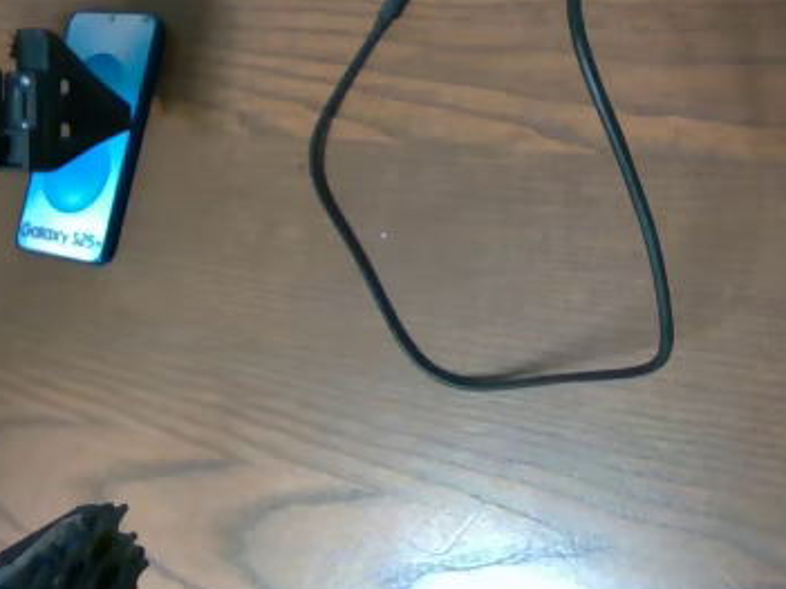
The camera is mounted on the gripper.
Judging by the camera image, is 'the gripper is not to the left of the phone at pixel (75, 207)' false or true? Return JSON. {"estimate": "true"}
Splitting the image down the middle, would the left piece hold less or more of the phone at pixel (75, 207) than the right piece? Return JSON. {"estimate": "more"}
